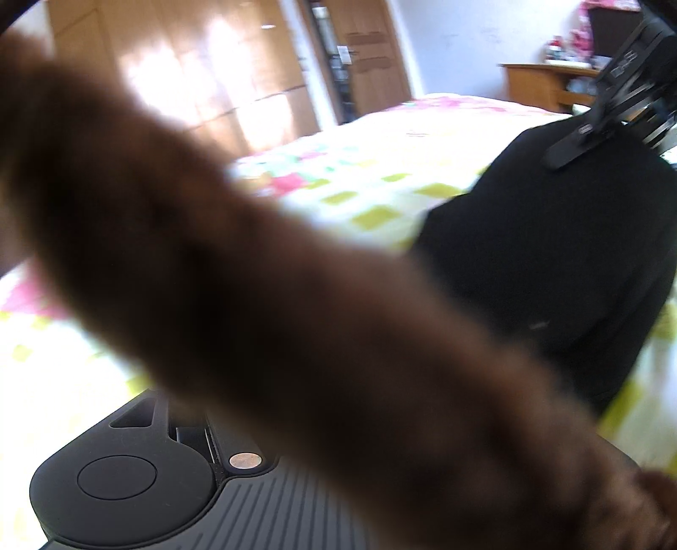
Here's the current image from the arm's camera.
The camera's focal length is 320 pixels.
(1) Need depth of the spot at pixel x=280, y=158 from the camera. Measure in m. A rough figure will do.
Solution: About 0.89 m.
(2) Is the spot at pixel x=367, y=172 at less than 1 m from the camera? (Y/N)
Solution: Y.
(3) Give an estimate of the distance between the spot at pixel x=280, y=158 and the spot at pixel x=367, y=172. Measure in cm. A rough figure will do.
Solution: About 45 cm.
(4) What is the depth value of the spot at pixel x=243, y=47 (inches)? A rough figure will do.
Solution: About 65 in.
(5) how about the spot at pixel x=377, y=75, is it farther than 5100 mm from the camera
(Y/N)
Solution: N.
